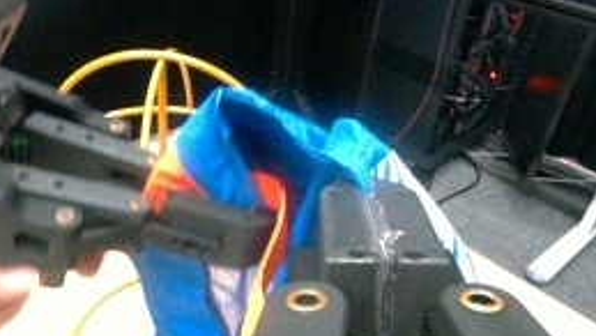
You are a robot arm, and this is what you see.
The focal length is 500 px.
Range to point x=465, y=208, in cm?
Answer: 178.2cm
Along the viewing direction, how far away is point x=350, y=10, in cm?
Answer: 153.0cm
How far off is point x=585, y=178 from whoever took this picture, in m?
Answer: 1.994m
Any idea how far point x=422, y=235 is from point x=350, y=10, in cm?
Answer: 152.8cm
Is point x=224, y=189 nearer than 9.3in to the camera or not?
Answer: yes
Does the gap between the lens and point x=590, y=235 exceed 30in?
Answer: yes
